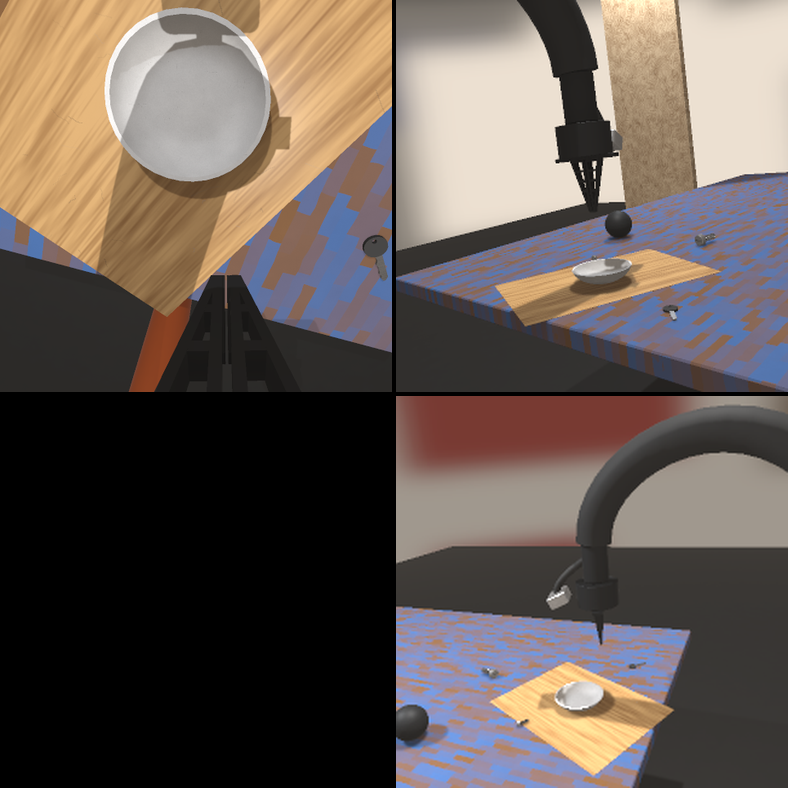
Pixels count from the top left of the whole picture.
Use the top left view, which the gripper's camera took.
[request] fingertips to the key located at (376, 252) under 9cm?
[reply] no
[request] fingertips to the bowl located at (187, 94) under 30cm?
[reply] yes
